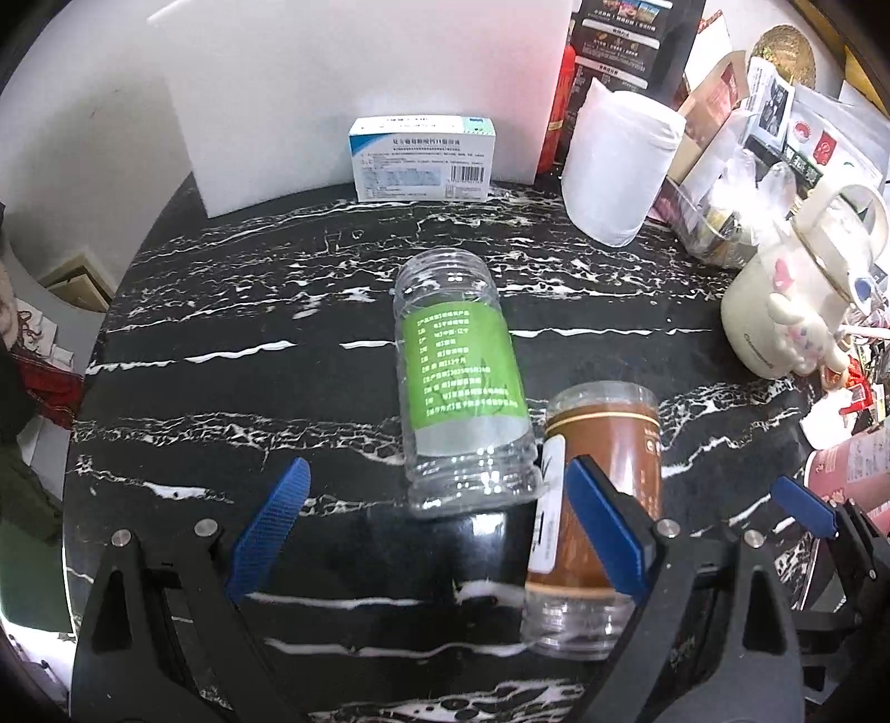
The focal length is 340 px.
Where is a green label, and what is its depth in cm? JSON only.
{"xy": [461, 370], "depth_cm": 14.1}
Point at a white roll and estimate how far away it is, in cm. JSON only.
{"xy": [626, 142], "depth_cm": 19.3}
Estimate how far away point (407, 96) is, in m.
0.233
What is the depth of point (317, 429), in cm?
18.7
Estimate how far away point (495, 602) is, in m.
0.141
